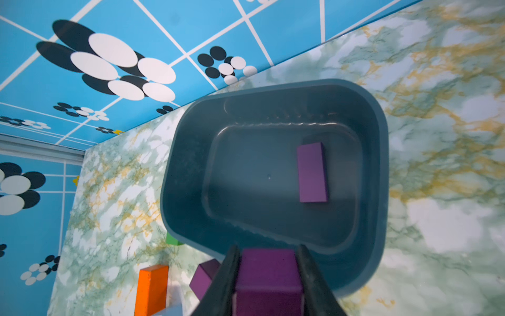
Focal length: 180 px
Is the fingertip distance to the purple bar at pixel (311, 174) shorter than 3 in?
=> Nope
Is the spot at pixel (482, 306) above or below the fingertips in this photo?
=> Below
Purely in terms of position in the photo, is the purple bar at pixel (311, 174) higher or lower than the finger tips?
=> Higher
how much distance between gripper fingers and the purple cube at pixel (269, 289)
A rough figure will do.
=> 1 in
